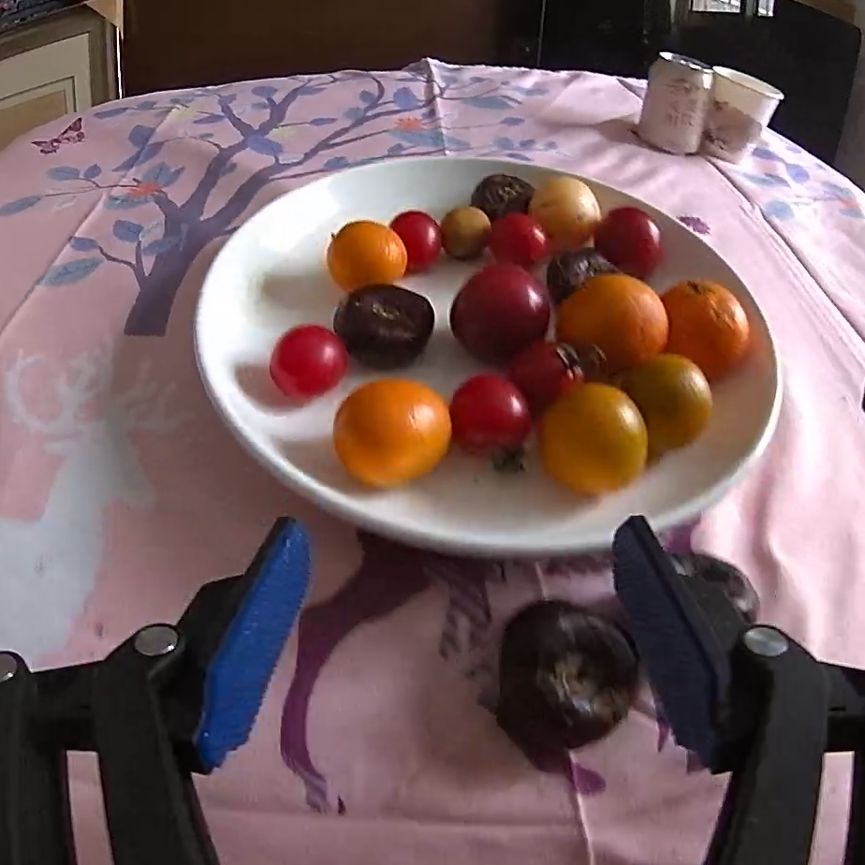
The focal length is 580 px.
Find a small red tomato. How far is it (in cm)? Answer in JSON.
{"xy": [309, 361], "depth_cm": 21.1}
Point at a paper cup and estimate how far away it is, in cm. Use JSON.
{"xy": [740, 108], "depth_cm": 45.4}
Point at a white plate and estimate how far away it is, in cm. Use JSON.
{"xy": [268, 281], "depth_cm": 25.7}
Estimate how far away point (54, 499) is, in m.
0.18
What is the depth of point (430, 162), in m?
0.33
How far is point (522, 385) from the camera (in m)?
0.21
